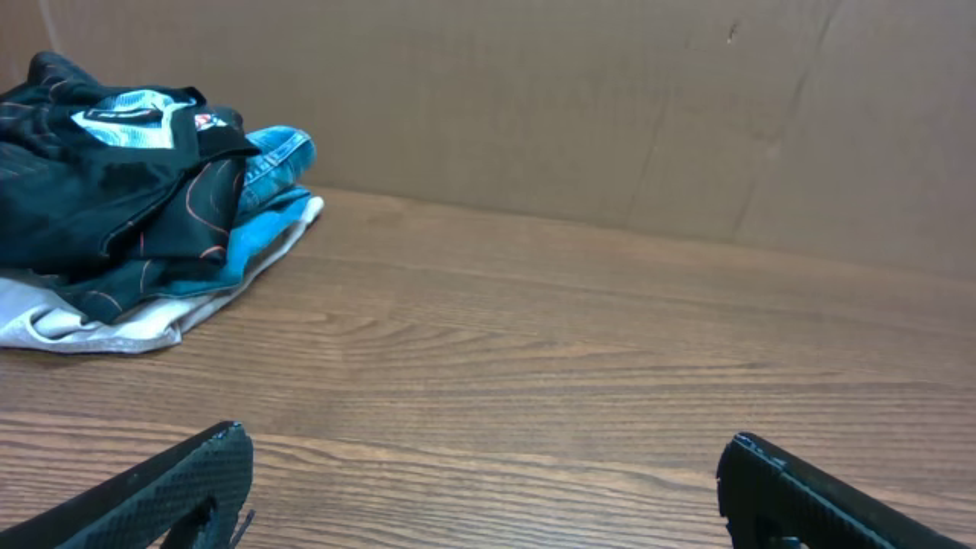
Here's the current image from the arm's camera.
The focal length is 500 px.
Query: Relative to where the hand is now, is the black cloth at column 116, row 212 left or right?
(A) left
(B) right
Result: A
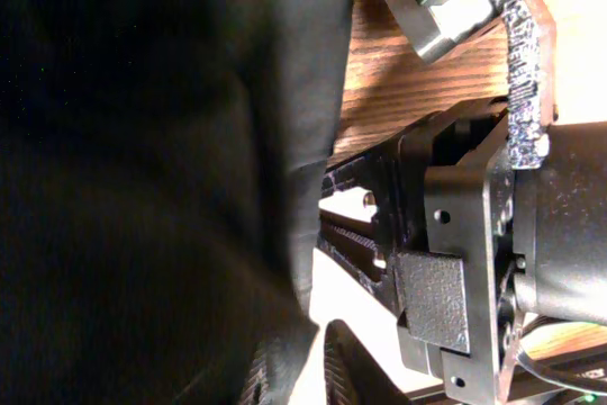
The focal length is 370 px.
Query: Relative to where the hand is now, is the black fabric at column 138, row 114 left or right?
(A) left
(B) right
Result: A
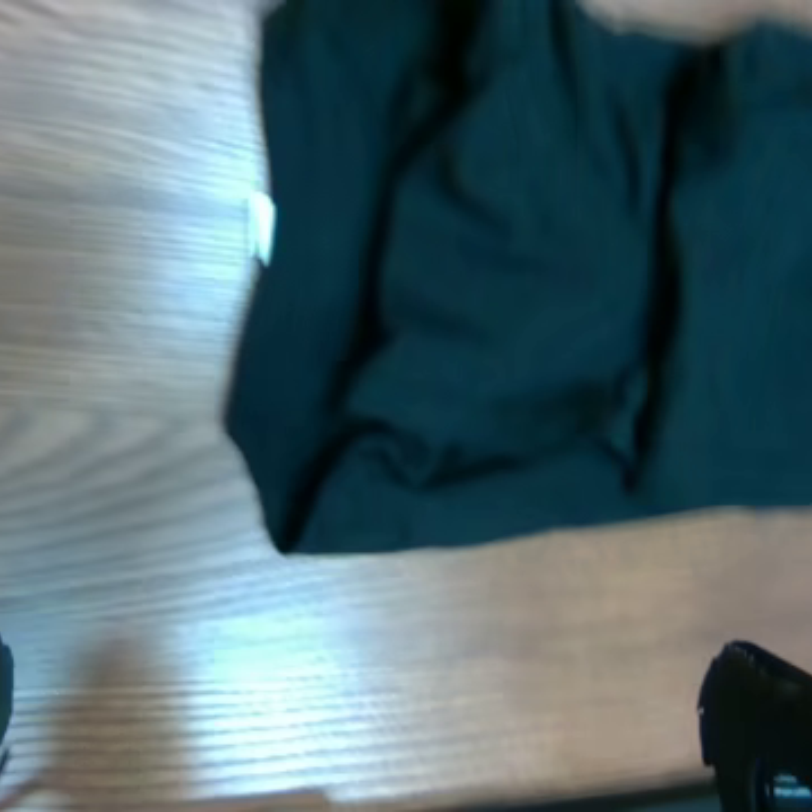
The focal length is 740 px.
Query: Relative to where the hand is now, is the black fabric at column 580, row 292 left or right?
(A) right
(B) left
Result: A
